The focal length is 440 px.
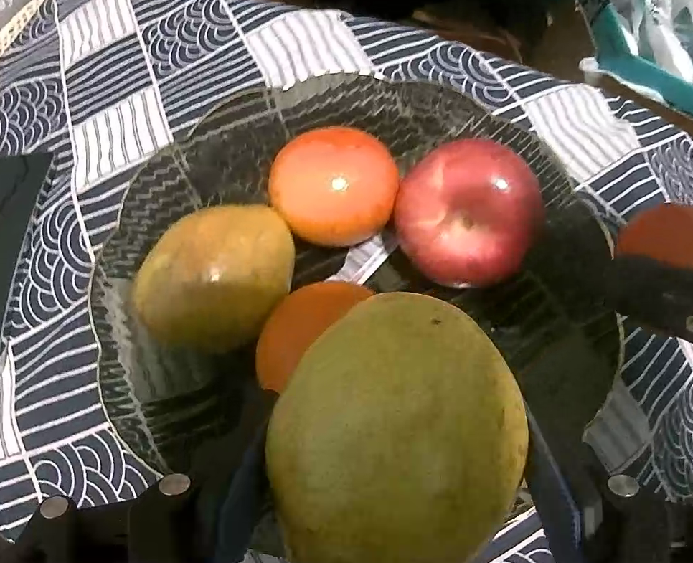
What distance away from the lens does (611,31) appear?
386 millimetres

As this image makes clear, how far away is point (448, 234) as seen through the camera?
189 millimetres

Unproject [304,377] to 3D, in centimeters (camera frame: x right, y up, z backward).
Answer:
(-0.9, -2.1, -9.3)

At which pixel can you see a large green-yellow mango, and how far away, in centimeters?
(396,449), 7.7 centimeters

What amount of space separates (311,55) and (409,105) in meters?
0.086

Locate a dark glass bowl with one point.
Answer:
(170, 173)

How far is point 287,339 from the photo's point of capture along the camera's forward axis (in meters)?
0.167

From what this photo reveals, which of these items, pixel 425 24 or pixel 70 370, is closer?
pixel 70 370

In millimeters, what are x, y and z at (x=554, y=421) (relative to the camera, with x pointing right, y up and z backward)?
(49, -34, -93)

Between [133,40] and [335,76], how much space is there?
0.621ft

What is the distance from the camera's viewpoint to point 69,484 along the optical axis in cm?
16.9

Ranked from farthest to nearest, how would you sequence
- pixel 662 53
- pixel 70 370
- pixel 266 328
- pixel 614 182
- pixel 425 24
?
pixel 425 24 > pixel 662 53 > pixel 614 182 > pixel 70 370 > pixel 266 328

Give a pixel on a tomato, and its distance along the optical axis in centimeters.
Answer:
(333, 187), 20.1 centimeters

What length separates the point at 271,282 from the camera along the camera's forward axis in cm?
18.4

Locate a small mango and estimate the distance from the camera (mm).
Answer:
(213, 277), 170 mm

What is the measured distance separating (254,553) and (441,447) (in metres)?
0.140

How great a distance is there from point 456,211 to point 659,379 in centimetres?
15.4

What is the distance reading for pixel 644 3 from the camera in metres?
0.373

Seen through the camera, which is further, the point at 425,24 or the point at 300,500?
the point at 425,24

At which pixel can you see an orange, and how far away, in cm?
(303,323), 16.7 cm

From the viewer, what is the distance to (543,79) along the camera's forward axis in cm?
27.0

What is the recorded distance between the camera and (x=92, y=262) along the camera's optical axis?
22.7 centimetres

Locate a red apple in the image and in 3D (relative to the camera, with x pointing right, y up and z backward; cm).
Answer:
[468,212], at (5.2, 3.0, -18.4)
